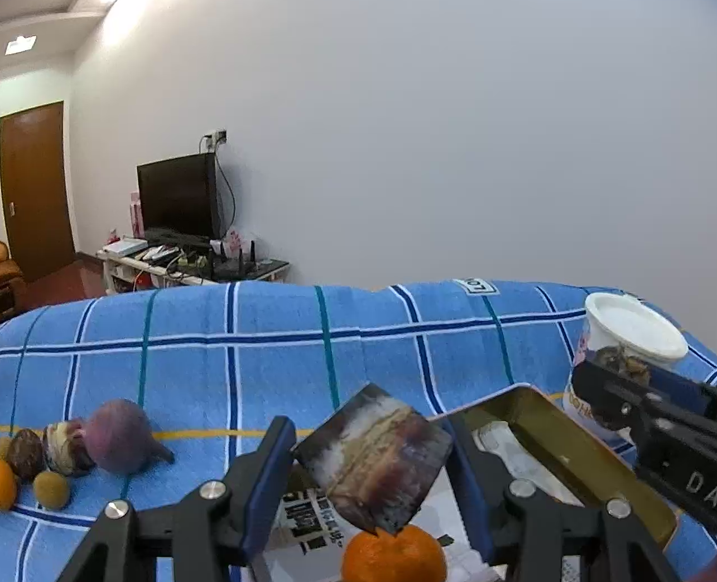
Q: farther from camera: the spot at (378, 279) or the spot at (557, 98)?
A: The spot at (378, 279).
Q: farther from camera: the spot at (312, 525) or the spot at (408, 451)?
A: The spot at (312, 525).
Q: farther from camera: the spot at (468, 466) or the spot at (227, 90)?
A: The spot at (227, 90).
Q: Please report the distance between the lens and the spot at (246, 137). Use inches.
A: 57.9 in.
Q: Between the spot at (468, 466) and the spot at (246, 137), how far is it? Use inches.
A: 66.9 in.
